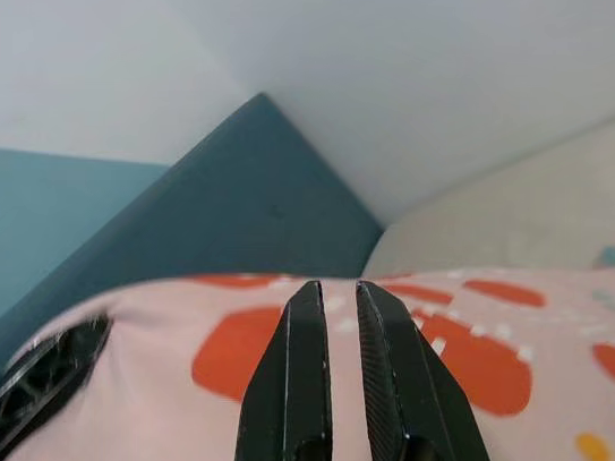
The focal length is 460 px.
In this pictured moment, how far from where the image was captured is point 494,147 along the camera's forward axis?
0.901m

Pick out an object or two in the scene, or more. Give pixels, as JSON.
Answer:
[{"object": "pillow", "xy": [483, 366]}]

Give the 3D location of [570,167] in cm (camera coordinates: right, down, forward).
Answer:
(46.4, -11.2, 81.3)

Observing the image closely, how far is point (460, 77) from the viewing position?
0.853 m

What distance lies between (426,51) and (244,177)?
0.425m

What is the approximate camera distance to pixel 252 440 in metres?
0.067

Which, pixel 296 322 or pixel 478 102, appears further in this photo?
pixel 478 102

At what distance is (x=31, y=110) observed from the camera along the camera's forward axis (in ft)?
2.649

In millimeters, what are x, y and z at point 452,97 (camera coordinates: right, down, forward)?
(275, -252, 876)

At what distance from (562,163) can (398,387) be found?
883mm

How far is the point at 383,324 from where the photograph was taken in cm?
8.7

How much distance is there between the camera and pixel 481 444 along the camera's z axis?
0.067m

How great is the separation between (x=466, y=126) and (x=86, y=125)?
0.732 m

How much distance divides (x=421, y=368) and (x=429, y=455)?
1.4 cm

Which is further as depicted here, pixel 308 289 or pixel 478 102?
pixel 478 102

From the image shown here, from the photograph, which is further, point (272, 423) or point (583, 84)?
point (583, 84)

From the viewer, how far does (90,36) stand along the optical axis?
0.892 m

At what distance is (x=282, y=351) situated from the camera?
81 mm
